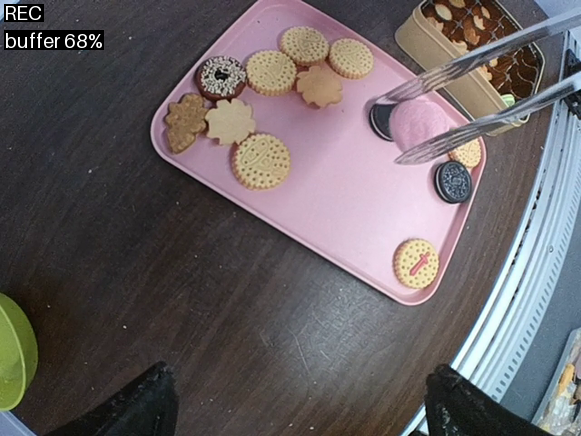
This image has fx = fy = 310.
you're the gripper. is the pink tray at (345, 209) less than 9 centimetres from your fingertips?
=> No.
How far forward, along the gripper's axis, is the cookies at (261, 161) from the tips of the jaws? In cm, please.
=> 18.6 centimetres.
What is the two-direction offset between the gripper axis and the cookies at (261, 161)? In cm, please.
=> 3.3 centimetres left, 3.5 centimetres up.
